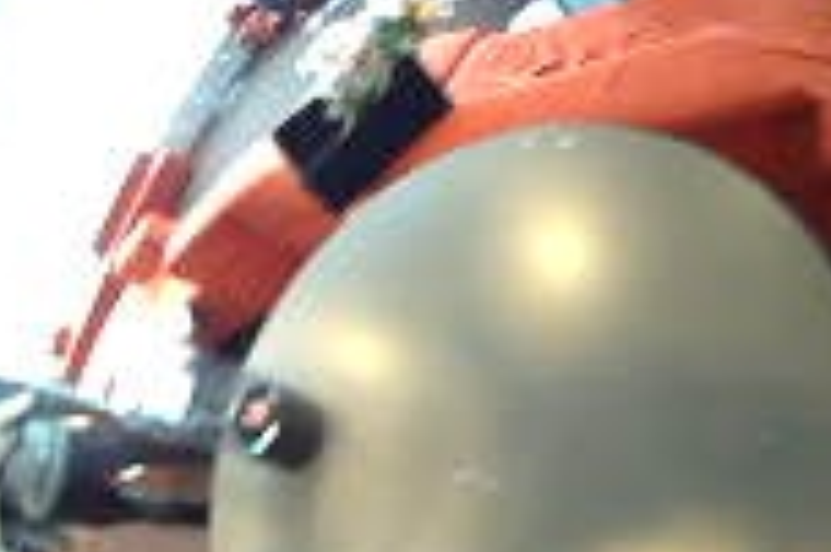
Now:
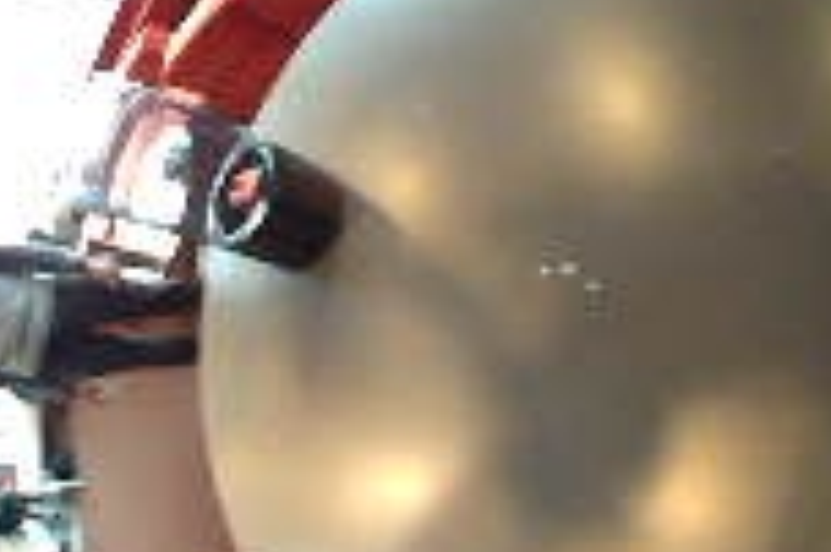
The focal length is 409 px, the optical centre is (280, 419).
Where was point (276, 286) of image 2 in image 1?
[276, 482]
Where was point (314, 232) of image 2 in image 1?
[310, 442]
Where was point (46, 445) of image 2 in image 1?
out of view
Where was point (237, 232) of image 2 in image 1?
[250, 448]
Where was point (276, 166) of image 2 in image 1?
[280, 398]
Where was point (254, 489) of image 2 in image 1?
out of view
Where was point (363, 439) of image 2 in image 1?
out of view
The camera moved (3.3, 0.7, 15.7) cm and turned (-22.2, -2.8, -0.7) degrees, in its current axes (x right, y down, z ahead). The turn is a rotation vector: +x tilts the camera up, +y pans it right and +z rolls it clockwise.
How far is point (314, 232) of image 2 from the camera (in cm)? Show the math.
In image 1: (310, 442)
Lens distortion: too large to triangulate
Estimated depth ≈ 37.6 cm
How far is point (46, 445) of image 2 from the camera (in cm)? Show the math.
In image 1: out of view, so can't triangulate
Estimated depth ≈ 506.6 cm
